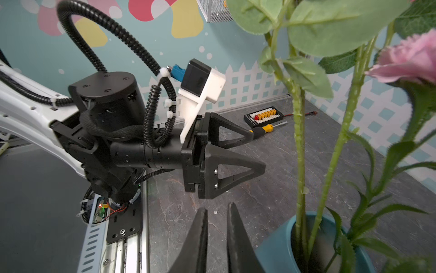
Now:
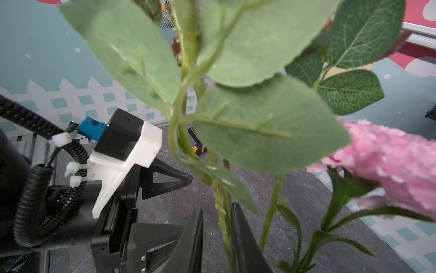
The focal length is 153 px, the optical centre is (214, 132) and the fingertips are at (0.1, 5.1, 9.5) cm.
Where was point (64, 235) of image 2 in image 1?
[164, 156]
